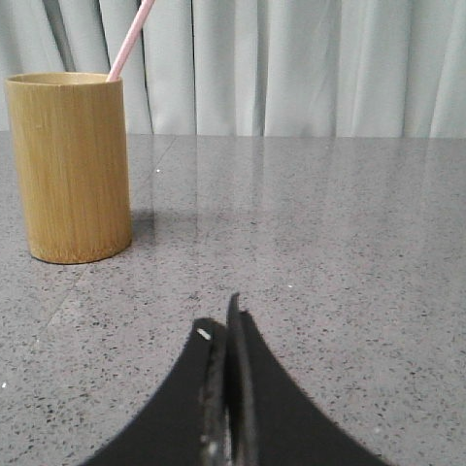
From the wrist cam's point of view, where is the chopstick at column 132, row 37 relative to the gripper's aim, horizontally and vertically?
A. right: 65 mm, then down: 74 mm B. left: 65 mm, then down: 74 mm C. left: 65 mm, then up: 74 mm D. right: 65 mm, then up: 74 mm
C. left: 65 mm, then up: 74 mm
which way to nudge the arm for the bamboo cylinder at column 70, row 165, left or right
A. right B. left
B. left
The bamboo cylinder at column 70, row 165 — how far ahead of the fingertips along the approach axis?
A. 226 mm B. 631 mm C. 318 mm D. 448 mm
A. 226 mm
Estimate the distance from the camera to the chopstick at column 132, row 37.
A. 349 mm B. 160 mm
A. 349 mm
